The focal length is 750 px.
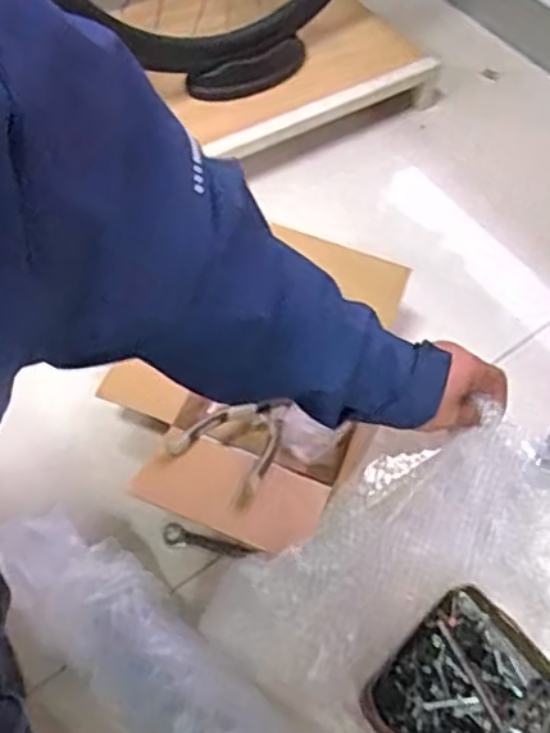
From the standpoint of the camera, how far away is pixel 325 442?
899 mm

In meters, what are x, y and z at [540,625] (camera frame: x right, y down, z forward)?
(0.268, 0.255, 0.786)

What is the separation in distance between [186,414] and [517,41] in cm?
94.6

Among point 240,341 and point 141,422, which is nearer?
point 240,341

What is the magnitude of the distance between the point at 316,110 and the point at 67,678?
2.717 feet

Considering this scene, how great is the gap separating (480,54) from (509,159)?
0.829ft

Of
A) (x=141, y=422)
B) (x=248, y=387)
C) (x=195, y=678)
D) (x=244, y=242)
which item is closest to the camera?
(x=244, y=242)

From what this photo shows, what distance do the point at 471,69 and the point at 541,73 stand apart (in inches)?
5.72

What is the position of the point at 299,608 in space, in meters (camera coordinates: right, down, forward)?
(0.026, 0.223, 0.760)

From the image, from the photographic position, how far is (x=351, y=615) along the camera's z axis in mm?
769

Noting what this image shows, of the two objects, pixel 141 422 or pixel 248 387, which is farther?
pixel 141 422

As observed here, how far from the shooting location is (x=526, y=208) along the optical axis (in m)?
1.231

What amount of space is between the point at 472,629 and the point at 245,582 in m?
0.236

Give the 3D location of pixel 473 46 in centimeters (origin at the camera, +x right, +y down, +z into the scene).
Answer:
(38.8, -62.4, 136.6)

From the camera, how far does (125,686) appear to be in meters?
0.747

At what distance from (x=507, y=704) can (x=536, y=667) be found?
45 mm

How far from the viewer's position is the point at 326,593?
75.9 centimetres

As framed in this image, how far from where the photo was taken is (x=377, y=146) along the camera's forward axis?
1.282 m

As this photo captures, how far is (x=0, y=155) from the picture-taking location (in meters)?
0.234

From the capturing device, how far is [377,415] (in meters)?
0.620

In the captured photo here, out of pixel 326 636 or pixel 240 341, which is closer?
pixel 240 341

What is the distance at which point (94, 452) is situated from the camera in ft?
3.031

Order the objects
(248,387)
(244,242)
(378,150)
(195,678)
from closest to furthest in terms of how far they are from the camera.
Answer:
(244,242), (248,387), (195,678), (378,150)
